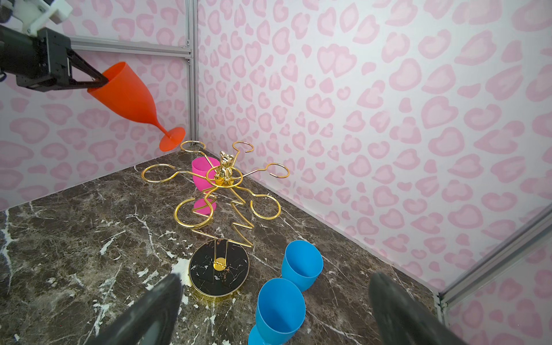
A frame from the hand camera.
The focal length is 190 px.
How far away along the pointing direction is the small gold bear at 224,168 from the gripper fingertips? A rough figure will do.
25 cm forward.
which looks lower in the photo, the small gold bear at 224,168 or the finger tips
The finger tips.
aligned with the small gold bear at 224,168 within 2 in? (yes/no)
No.
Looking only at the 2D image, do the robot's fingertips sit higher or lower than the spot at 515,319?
Higher.
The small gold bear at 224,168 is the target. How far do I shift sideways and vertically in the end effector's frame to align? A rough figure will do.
9 cm left / 6 cm down.
